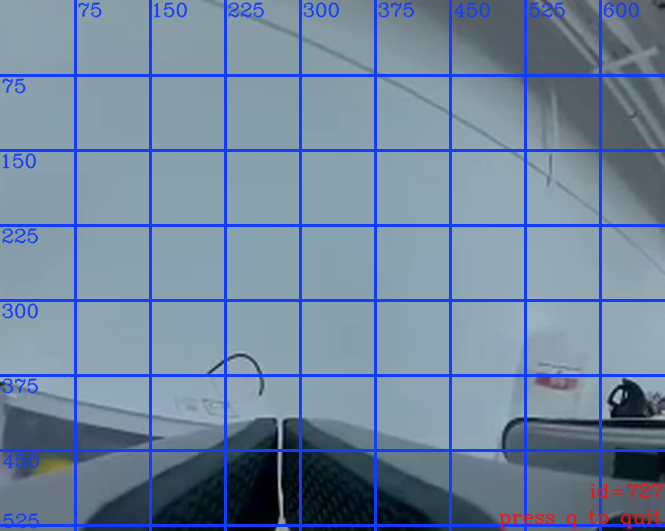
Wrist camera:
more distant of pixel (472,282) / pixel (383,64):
pixel (472,282)
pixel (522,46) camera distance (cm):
181
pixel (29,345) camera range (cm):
67
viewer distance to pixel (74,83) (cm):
72
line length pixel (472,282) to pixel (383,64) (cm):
92
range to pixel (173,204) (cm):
87
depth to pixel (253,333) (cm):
98
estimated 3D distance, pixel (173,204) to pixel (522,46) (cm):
213
